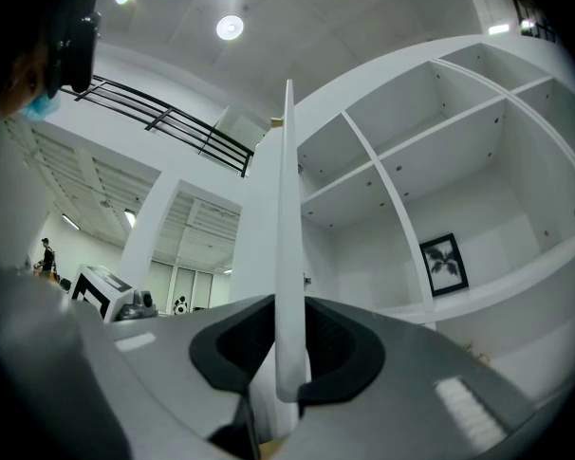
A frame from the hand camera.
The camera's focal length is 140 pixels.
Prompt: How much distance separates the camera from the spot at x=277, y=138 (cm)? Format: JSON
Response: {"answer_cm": 162.8}

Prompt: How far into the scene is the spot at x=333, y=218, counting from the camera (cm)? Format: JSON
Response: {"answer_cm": 48.8}

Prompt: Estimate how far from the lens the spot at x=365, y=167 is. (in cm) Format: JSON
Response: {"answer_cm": 29.1}

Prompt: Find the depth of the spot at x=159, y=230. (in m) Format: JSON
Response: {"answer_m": 1.131}

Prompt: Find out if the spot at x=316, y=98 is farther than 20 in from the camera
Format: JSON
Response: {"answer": true}

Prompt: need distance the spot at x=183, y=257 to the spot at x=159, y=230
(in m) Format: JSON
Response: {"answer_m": 3.707}

